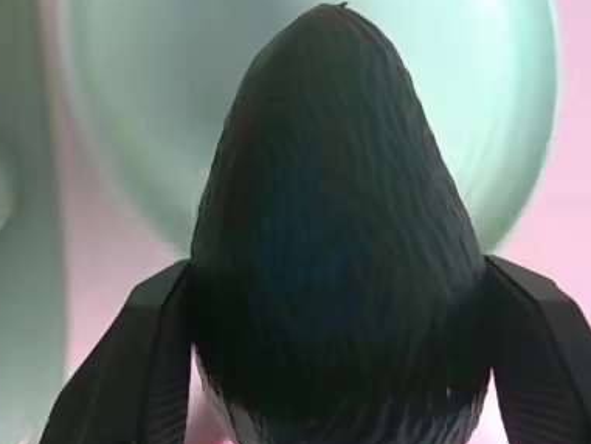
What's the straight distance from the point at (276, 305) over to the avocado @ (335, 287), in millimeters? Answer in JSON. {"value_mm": 10}
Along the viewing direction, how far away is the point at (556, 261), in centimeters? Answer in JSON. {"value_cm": 27.7}
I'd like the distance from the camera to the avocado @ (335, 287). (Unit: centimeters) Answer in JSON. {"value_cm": 9.5}
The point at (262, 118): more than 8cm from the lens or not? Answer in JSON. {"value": true}
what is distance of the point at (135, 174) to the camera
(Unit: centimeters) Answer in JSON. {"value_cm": 20.2}
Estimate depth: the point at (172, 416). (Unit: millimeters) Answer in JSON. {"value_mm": 94}
